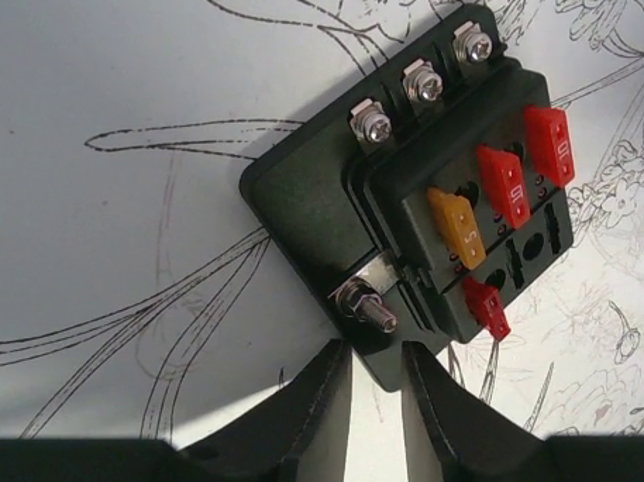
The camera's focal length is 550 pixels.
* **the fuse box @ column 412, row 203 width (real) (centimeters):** 6.9
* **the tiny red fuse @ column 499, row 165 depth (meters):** 0.114
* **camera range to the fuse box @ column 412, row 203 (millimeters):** 116
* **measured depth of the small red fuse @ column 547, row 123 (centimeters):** 11.8
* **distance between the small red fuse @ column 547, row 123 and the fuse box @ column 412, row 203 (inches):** 1.3
